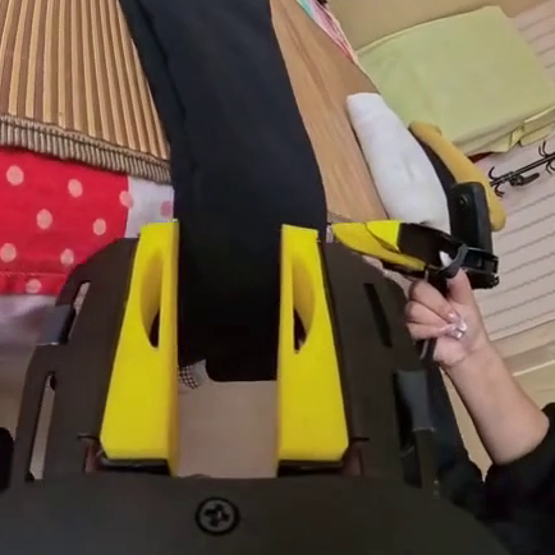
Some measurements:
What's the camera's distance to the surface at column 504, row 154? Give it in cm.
245

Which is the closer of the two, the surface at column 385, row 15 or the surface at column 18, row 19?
surface at column 18, row 19

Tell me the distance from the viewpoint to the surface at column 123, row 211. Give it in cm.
20

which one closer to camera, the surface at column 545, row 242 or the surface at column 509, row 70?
surface at column 509, row 70

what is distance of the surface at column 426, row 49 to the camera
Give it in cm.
227

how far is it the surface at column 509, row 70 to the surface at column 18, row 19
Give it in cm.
296

